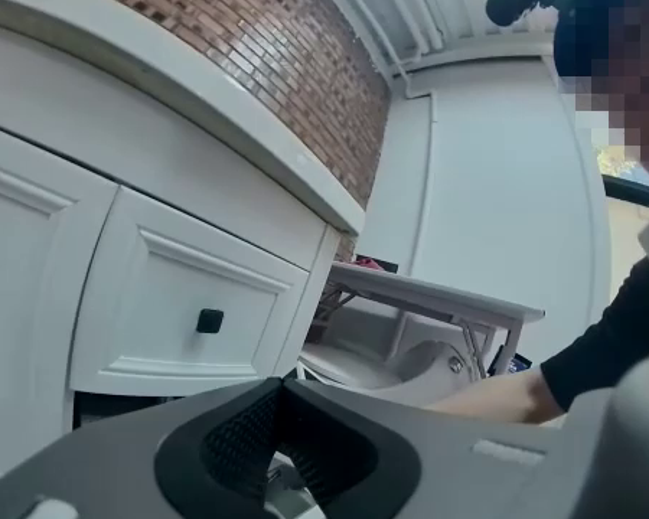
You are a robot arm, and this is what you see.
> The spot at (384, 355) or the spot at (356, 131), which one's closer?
the spot at (384, 355)
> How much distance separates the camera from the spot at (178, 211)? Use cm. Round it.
about 19 centimeters
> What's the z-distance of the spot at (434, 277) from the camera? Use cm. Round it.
about 124 centimeters
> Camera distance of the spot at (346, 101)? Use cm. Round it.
about 125 centimeters
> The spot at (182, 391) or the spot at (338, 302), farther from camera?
the spot at (338, 302)
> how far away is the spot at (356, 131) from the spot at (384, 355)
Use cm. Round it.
about 135 centimeters
